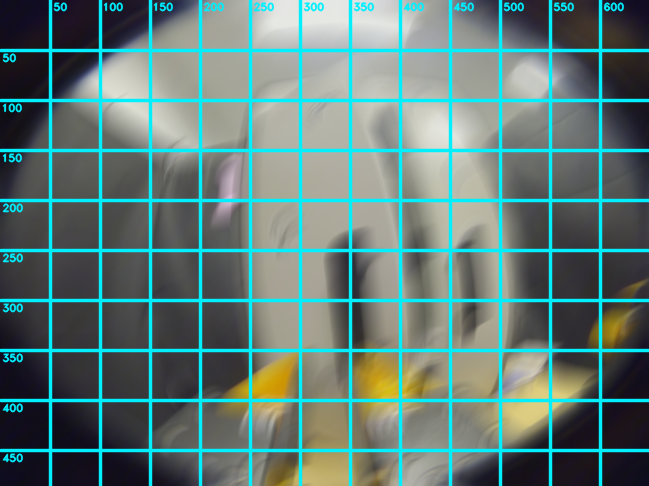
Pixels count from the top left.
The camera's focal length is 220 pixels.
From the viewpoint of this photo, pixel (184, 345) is 30 inches away.
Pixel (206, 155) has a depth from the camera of 42 inches.
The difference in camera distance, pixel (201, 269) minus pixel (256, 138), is 18 inches.
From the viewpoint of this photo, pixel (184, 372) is 29 inches away.
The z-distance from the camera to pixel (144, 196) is 31 inches.
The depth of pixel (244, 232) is 16 inches.
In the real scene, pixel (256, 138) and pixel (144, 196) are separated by 33 inches, point to point.
